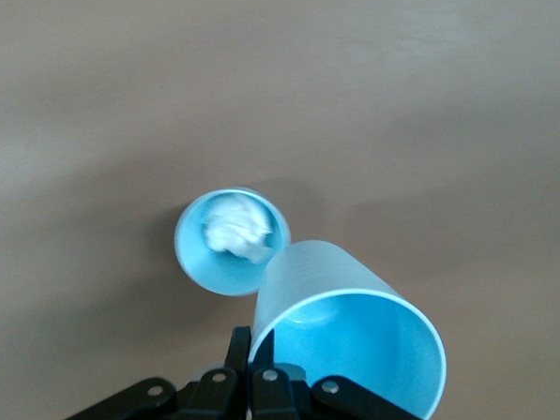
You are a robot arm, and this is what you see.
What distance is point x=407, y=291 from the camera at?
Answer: about 0.343 m
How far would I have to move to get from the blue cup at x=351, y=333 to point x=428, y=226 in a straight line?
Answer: about 0.175 m
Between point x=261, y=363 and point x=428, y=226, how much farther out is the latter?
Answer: about 0.202 m
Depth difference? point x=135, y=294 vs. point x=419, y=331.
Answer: about 0.196 m
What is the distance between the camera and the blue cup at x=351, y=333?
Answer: about 0.194 m
